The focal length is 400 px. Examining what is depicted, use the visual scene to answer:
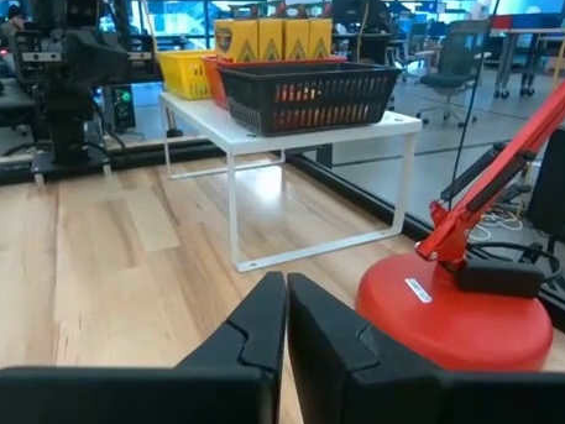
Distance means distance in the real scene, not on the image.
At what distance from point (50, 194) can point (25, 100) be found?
538 millimetres

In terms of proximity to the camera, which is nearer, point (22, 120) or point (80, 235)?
point (80, 235)

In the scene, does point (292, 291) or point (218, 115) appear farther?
point (218, 115)

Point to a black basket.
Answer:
(308, 89)

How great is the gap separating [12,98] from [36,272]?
0.776 m

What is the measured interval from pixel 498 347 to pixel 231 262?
0.251 meters

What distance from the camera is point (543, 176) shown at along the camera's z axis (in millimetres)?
2308

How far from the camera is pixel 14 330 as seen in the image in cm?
31.7

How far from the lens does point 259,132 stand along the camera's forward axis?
1.194 feet

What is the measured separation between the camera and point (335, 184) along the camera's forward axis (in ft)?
2.013

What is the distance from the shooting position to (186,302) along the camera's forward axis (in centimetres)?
36.3

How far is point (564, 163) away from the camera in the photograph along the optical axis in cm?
217.8

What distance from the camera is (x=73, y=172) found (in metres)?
0.643

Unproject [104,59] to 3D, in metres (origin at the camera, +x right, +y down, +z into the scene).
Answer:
(-0.214, -0.183, 0.468)

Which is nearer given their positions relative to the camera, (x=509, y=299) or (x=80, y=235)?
(x=509, y=299)

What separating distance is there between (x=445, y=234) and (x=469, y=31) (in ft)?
13.070

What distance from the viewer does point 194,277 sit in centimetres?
39.9

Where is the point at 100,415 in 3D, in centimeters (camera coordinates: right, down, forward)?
(-1.6, 1.8, 3.3)
